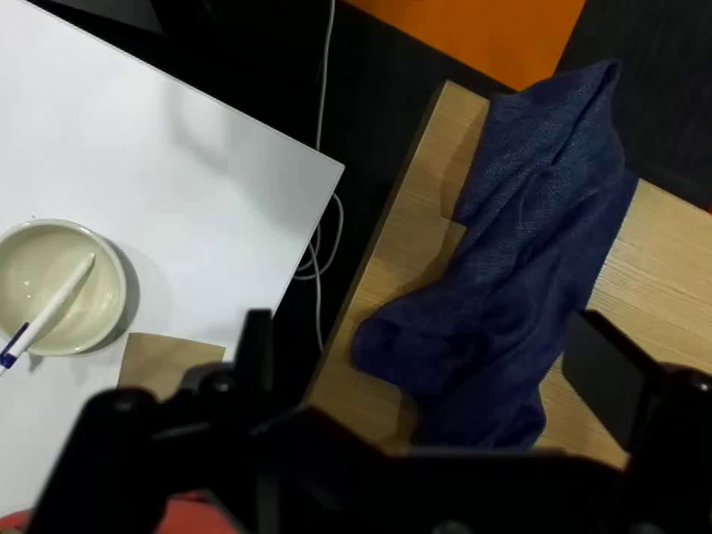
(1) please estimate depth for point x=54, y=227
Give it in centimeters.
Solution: 51.5 centimeters.
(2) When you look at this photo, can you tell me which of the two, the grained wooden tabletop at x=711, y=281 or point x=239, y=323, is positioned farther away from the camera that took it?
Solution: The grained wooden tabletop at x=711, y=281.
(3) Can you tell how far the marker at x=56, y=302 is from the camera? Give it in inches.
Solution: 21.0 inches.
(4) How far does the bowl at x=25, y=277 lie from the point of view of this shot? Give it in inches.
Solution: 21.0 inches.
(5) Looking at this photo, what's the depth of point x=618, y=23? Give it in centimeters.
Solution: 150.3 centimeters.
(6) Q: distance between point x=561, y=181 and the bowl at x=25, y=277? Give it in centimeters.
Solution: 59.7 centimeters.
